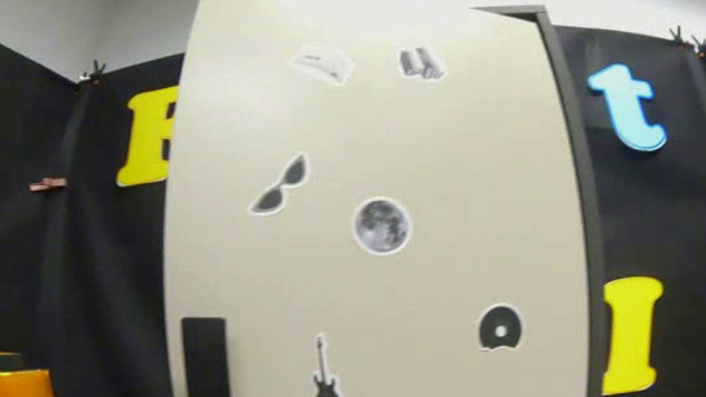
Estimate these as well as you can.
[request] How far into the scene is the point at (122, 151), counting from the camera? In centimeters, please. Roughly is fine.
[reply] 100 centimeters
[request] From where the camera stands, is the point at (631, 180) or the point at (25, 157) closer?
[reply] The point at (631, 180)
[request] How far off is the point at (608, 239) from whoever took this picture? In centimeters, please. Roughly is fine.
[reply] 78 centimeters
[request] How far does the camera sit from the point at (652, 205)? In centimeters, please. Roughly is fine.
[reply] 77 centimeters
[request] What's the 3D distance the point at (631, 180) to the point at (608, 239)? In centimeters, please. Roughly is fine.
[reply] 17 centimeters
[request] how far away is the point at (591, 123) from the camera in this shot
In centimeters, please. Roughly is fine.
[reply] 86 centimeters
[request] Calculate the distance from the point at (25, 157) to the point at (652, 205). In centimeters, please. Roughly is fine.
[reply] 168 centimeters
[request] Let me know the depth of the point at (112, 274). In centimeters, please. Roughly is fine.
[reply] 88 centimeters
